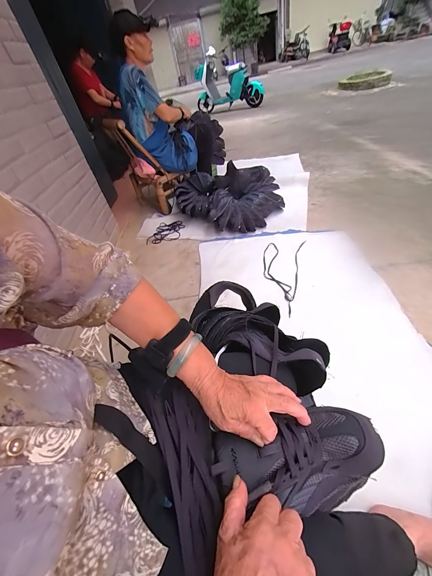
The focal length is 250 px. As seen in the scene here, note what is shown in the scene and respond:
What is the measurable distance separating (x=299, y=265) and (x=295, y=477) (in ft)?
3.243

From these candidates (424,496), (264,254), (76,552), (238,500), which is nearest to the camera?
(76,552)

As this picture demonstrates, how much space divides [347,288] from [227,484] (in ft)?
3.027

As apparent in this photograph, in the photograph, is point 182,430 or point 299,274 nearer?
point 182,430

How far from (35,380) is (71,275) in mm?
106

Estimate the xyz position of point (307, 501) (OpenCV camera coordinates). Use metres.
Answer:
(0.113, 0.265, 0.314)

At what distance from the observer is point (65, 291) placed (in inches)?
10.18

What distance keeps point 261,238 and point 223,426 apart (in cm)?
118.0

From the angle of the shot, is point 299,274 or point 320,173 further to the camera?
point 320,173

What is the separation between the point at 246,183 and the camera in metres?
1.447

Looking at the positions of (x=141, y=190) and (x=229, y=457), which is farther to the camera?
(x=141, y=190)

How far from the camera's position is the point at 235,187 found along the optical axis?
1.461m

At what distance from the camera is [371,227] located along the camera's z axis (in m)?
1.328

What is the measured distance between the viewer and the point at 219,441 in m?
0.346

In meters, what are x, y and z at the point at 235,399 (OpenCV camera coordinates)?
(0.024, 0.137, 0.311)

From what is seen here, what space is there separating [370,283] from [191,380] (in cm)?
98.3

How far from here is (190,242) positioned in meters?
1.445

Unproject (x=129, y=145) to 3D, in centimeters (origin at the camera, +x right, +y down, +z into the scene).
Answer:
(-52.0, -85.3, 151.8)

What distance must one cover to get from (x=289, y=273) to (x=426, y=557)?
0.872 m

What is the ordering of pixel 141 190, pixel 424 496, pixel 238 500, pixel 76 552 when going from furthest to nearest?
pixel 141 190
pixel 424 496
pixel 238 500
pixel 76 552

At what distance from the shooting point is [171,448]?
33.5 cm

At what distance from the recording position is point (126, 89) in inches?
55.32

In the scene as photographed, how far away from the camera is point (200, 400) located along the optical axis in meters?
0.318
